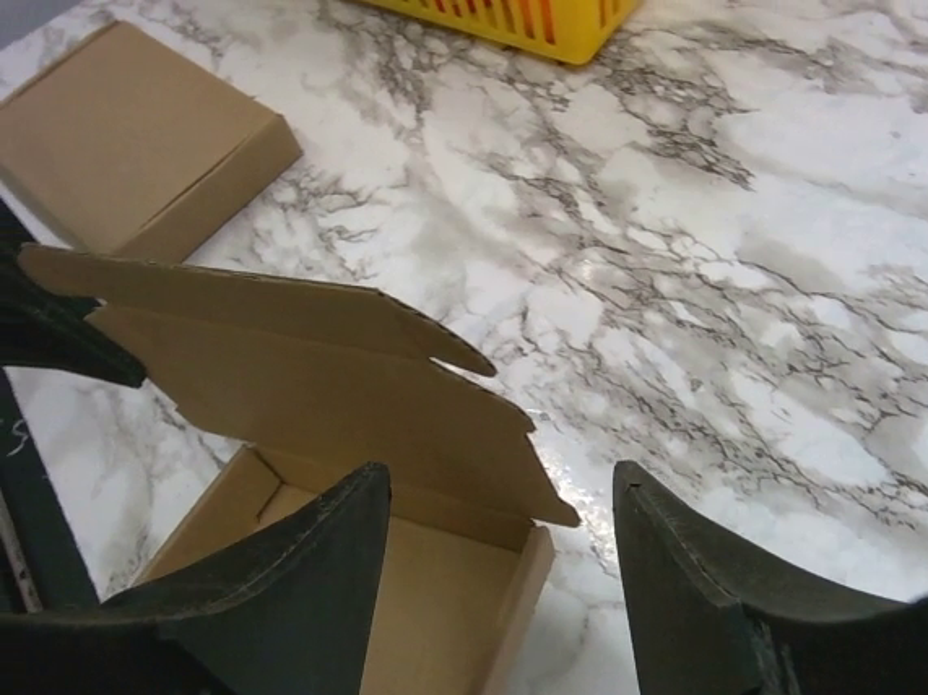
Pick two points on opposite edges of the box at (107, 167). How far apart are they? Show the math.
Actual size ≈ 13.7 cm
Endpoints: (46, 223), (212, 74)
Apparent size = √((212 − 46)² + (223 − 74)²) = 223 px
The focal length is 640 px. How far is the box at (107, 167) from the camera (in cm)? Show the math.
Distance from the camera = focal length × actual size / apparent size = 640 × 13.7 / 223 = 39.3 cm
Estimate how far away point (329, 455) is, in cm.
22.6
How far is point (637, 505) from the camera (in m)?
0.12
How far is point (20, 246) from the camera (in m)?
0.20
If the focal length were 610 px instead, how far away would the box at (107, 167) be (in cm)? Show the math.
Distance from the camera = focal length × actual size / apparent size = 610 × 13.7 / 223 = 37.5 cm
